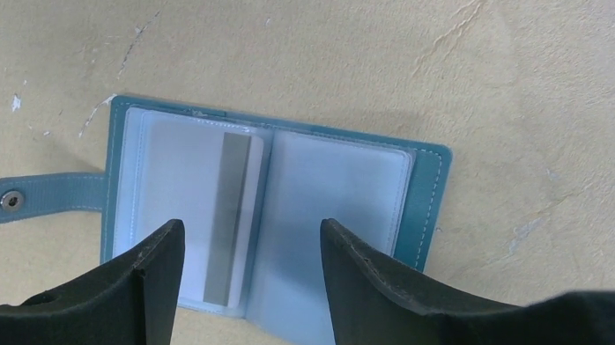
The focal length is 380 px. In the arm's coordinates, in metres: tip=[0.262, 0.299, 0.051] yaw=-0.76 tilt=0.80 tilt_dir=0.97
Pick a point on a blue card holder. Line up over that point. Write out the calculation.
Blue card holder: at (244, 174)
Spot straight below the gripper: (263, 212)
Offset right in the picture ≈ -0.008 m
Offset up in the picture ≈ 0.019 m
Picture right, in the arm's axes = (cos(yaw), sin(yaw)) = (cos(-0.76), sin(-0.76)) = (0.725, -0.689)
Picture up, in the arm's axes = (-sin(yaw), cos(yaw)) = (0.689, 0.725)
Move = offset right · picture right + offset up · picture up = -0.008 · (0.725, -0.689) + 0.019 · (0.689, 0.725) = (0.007, 0.019) m
Target = tip + move = (0.262, 0.299) + (0.007, 0.019) = (0.269, 0.318) m
Distance to move = √(0.007² + 0.019²) = 0.02025 m
Already lined up (within 0.02 m)? 0.02025 ≥ 0.02, so no
